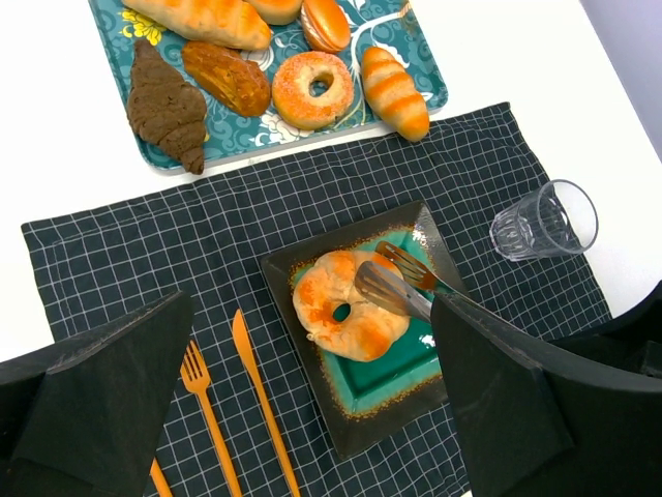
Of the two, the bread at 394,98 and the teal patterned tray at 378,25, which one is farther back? the teal patterned tray
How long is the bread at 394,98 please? ~11.2 cm
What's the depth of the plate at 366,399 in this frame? ~39.9 cm
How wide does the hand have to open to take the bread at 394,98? ~5.7 cm
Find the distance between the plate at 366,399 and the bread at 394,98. ~32.1 cm
